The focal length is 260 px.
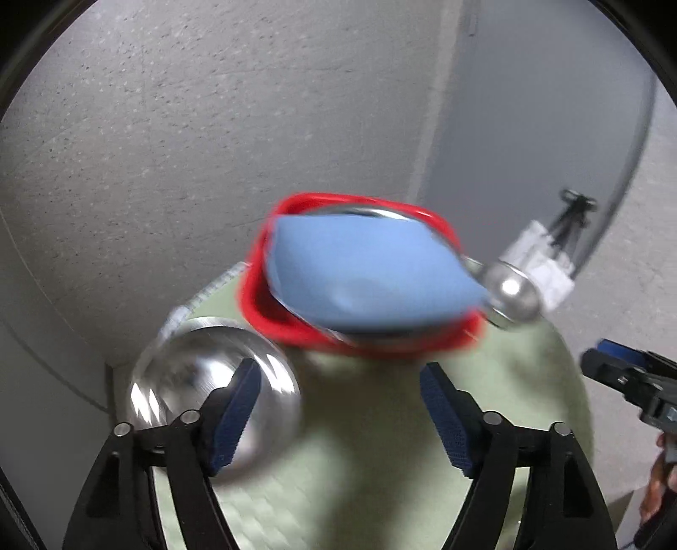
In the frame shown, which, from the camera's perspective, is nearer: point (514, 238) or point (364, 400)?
point (364, 400)

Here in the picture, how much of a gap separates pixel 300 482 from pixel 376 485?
6.7cm

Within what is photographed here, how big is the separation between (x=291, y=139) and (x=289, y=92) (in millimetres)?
149

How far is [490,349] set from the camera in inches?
11.71

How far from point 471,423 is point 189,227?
86.1 centimetres

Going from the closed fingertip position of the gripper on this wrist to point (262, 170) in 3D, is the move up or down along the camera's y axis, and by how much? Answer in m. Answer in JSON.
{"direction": "up", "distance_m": 0.398}

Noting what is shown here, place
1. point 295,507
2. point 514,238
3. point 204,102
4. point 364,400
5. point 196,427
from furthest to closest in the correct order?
point 514,238 > point 204,102 > point 364,400 > point 295,507 > point 196,427

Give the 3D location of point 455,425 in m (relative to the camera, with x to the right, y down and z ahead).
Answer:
(0.037, 0.041, 0.068)

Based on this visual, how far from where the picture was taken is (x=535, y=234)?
81.0 cm

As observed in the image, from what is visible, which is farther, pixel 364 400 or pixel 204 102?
pixel 204 102

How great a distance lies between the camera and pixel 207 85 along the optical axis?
0.466 meters

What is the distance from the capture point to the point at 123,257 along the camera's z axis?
26.38 inches

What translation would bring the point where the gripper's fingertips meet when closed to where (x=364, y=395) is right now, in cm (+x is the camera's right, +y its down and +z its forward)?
(2.9, 6.8, 11.8)

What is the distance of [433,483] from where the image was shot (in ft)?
0.618

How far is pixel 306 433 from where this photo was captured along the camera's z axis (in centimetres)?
21.7

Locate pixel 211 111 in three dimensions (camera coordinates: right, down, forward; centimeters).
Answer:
(-32.8, -47.7, 52.2)

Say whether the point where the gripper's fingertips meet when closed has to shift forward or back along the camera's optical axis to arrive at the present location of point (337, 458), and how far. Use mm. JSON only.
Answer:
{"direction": "forward", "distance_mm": 73}

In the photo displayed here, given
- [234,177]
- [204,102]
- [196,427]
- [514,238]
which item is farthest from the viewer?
[514,238]

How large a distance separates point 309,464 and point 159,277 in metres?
0.867

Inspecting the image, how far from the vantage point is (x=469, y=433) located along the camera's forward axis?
61 millimetres

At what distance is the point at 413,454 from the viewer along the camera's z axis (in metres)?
0.207

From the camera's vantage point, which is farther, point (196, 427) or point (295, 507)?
point (295, 507)

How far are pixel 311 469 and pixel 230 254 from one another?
79.2 centimetres

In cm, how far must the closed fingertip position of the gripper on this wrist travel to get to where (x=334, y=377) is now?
14.0

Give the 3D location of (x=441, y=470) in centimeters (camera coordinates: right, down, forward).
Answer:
(10.1, 17.1, 19.7)

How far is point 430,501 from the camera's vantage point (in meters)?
0.176

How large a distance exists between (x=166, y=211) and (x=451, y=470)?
0.877 m
